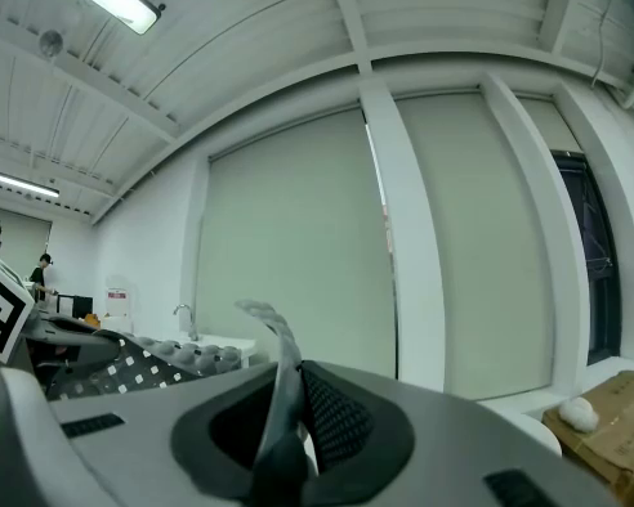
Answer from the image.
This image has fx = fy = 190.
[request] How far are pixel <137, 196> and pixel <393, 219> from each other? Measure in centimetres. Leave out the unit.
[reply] 319
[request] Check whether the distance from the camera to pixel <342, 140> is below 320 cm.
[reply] Yes.
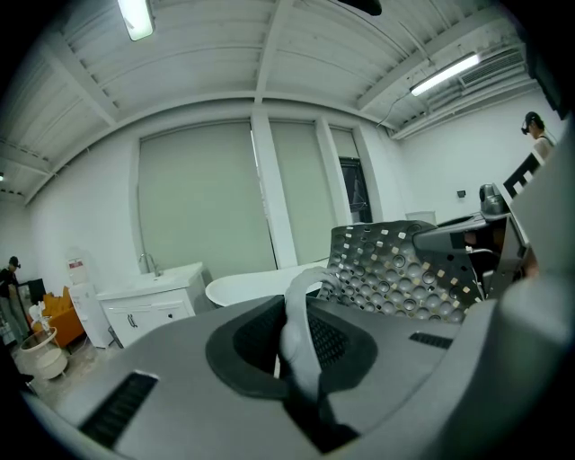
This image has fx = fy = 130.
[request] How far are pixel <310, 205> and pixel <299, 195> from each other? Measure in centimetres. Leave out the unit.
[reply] 20
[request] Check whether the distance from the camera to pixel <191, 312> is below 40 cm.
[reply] No.
